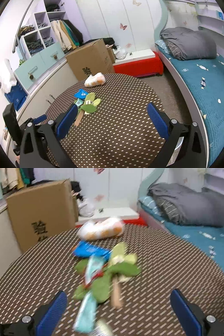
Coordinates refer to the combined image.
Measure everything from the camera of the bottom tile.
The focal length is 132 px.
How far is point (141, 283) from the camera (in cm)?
24.3
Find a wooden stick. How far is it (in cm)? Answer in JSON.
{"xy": [116, 296], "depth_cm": 21.5}
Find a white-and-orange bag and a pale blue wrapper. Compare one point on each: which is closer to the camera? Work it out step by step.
White-and-orange bag: pixel (101, 230), depth: about 34.2 cm
Pale blue wrapper: pixel (87, 313), depth: about 18.3 cm
Depths: 18.3 < 34.2
Answer: pale blue wrapper
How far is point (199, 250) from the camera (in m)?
0.336
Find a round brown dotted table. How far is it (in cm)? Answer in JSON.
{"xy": [160, 325], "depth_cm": 17.4}
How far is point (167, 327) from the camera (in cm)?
17.2
